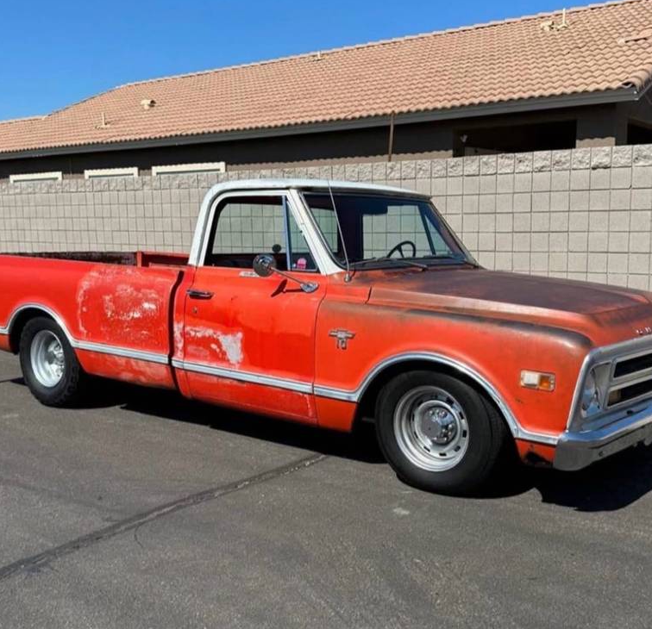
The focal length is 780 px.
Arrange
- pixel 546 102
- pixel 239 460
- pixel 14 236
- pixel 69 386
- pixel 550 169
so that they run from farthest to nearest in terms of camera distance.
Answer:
pixel 14 236 → pixel 546 102 → pixel 550 169 → pixel 69 386 → pixel 239 460

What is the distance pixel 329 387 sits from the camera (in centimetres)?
490

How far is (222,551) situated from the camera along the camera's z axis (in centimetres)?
393

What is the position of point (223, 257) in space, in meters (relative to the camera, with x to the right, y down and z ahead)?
(-0.77, -0.43, 5.90)

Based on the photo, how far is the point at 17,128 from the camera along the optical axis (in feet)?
79.3

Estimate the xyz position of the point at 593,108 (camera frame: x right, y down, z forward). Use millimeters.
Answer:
(4276, -3285, 12489)

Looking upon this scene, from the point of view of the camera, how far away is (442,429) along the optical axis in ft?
15.1

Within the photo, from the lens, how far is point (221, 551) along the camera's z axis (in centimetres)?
393

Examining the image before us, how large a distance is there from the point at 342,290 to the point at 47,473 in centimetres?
226

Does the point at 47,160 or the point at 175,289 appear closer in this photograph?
the point at 175,289

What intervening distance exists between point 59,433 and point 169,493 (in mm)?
1700

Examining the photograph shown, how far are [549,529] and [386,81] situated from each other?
13.6 metres

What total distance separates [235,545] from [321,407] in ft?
4.03

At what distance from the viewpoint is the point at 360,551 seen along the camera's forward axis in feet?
12.9

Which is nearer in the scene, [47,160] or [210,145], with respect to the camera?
[210,145]

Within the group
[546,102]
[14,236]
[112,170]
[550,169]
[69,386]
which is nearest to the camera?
[69,386]

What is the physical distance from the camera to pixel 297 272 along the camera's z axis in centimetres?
524

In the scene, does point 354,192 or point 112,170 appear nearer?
point 354,192

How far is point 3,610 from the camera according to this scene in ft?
11.0

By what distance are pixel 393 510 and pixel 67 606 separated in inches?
72.9

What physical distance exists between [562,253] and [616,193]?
935 mm

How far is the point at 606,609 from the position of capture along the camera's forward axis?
3.37 metres

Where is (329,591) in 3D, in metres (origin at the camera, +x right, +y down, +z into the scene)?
(0.01, 1.25, 3.52)
